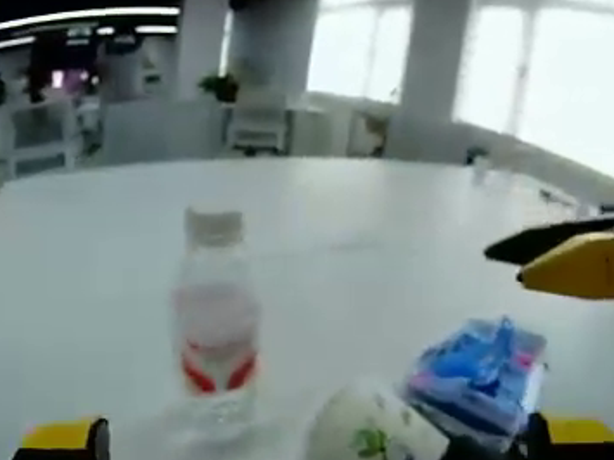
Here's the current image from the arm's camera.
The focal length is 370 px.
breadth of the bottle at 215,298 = 4.7 cm.
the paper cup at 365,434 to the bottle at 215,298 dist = 12.5 cm.
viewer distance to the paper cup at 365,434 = 21.1 cm.
